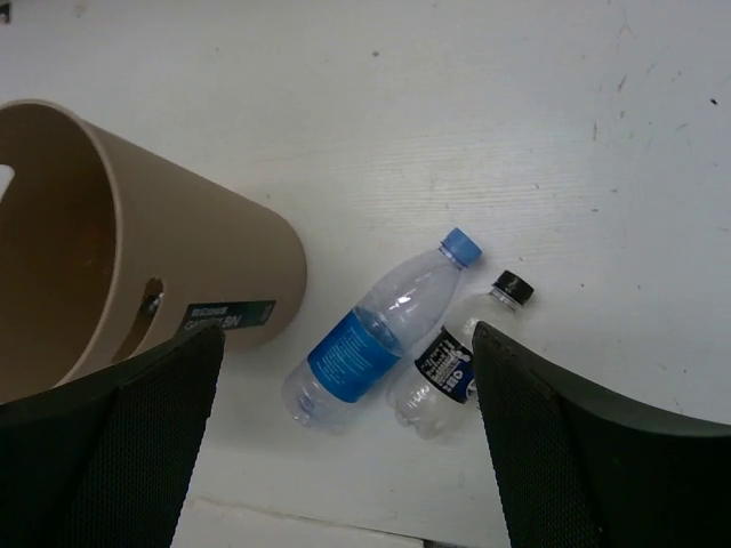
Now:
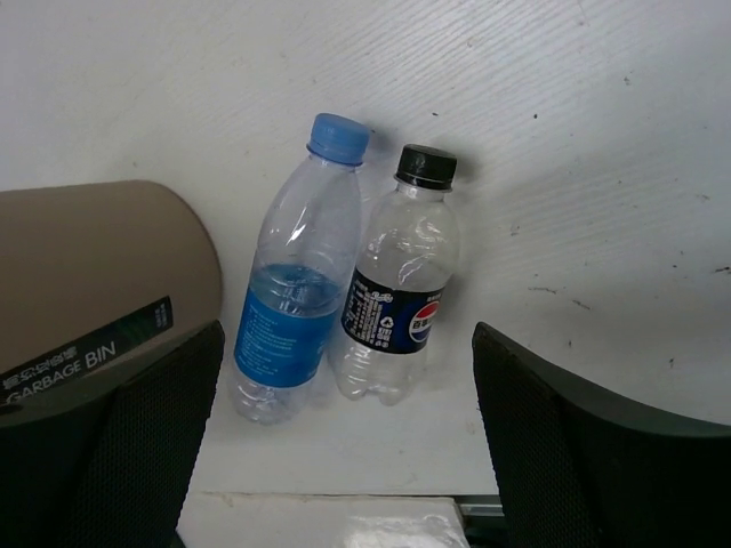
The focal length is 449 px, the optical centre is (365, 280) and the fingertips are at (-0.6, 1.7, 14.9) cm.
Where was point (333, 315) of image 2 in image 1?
[402, 359]
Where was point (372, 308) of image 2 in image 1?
[452, 362]
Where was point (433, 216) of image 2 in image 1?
[507, 318]
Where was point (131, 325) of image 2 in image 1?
[252, 310]
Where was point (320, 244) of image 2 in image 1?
[418, 307]
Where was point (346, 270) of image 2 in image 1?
[422, 332]
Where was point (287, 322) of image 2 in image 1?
[373, 348]
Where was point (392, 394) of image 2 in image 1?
[434, 427]
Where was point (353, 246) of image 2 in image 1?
[434, 317]
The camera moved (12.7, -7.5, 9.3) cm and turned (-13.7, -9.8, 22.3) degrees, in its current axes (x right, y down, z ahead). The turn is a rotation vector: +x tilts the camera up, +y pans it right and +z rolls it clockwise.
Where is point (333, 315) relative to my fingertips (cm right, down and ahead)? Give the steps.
Match in image 1: (402, 359)
Lens distortion: small
Corrected for the turn = (402, 359) rotated by (13.7, 9.8, -22.3) degrees = (486, 218)
Disparity in x = 486 − 333 = 153 px
Pixels from centre = 486 − 365 = 121 px
Depth = (focal length × move right − pixels from centre × move ahead) / disparity = (449 × 12.7 − 121 × 9.3) / 153 = (5702.3 − 1125.3) / 153 = 4577 / 153 = 29.9 cm
Right of the camera = (x − centre x) × depth / focal length = (333 − 365) × 29.9 / 449 = -2.1 cm
Down from the camera = (y − centre y) × depth / focal length = (315 − 280) × 29.9 / 449 = 2.3 cm
Offset = (right, down, depth) − fingertips = (-2.1, 2.3, 29.9) − (-0.6, 1.7, 14.9) = (-1.5, 0.6, 15.0) cm
If I closed now, would that point be between the fingertips? no
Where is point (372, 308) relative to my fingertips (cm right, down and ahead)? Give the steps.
Match in image 1: (452, 362)
Lens distortion: small
Corrected for the turn = (452, 362) rotated by (13.7, 9.8, -22.3) degrees = (538, 201)
Disparity in x = 538 − 372 = 166 px
Pixels from centre = 538 − 365 = 173 px
Depth = (focal length × move right − pixels from centre × move ahead) / disparity = (449 × 12.7 − 173 × 9.3) / 166 = (5702.3 − 1608.9) / 166 = 4093.4 / 166 = 24.7 cm
Right of the camera = (x − centre x) × depth / focal length = (372 − 365) × 24.7 / 449 = 0.4 cm
Down from the camera = (y − centre y) × depth / focal length = (308 − 280) × 24.7 / 449 = 1.5 cm
Offset = (right, down, depth) − fingertips = (0.4, 1.5, 24.7) − (-0.6, 1.7, 14.9) = (1.0, -0.2, 9.8) cm
If I closed now, would that point be between the fingertips? no
